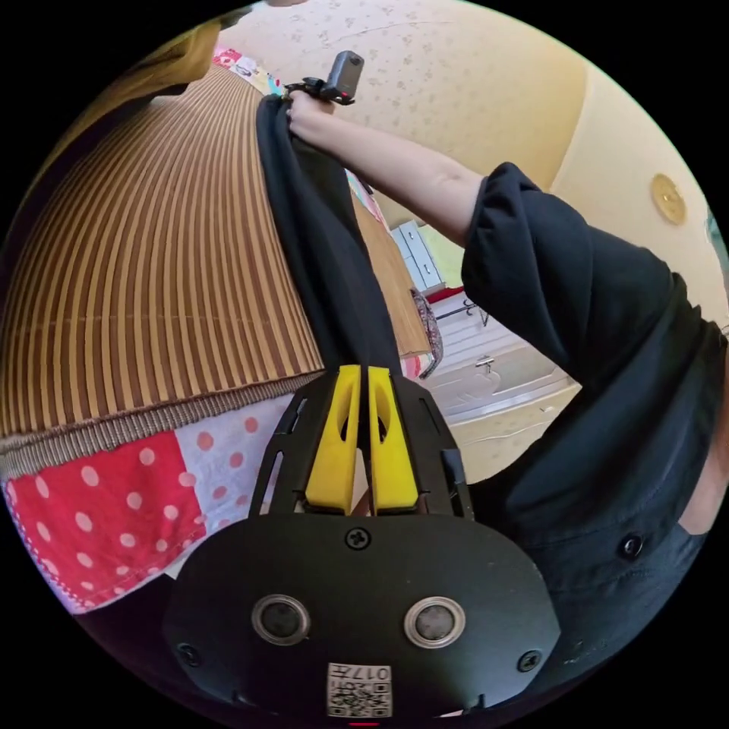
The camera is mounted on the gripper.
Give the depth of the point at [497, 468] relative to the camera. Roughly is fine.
Estimated at 111 cm.
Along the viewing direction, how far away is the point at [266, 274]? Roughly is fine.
It's about 17 cm away.
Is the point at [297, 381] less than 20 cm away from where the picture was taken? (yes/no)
yes
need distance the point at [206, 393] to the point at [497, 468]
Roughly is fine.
Around 147 cm.
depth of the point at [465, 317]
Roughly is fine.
Approximately 261 cm.
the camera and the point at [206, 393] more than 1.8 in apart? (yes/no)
yes
